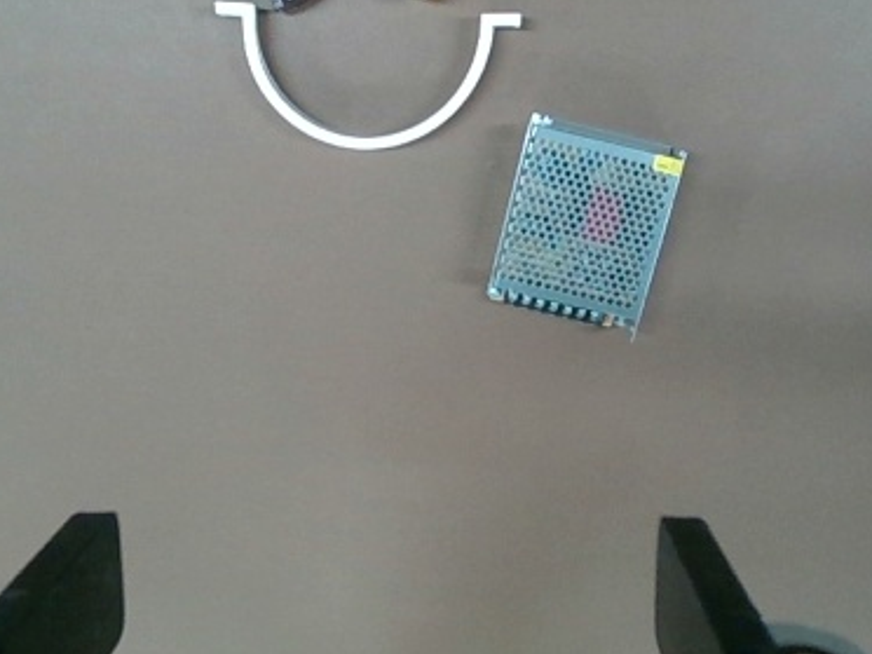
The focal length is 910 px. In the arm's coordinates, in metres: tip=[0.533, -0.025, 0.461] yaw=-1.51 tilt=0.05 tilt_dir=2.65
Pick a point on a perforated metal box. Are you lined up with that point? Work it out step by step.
Perforated metal box: pixel (591, 191)
Spot straight below the gripper: (450, 223)
Offset right in the picture ≈ 0.093 m
Offset up in the picture ≈ 0.024 m
Picture right, in the arm's axes = (cos(yaw), sin(yaw)) = (cos(-1.51), sin(-1.51)) = (0.061, -0.998)
Picture up, in the arm's axes = (-sin(yaw), cos(yaw)) = (0.998, 0.061)
Move = offset right × picture right + offset up × picture up = 0.093 × (0.061, -0.998) + 0.024 × (0.998, 0.061) = (0.030, -0.091) m
New position = tip + move = (0.533, -0.025) + (0.030, -0.091) = (0.563, -0.116) m
Length of the move = √(0.030² + (-0.091)²) = 0.096 m
Lined up (within 0.02 m)? 0.096 ≥ 0.02, so no
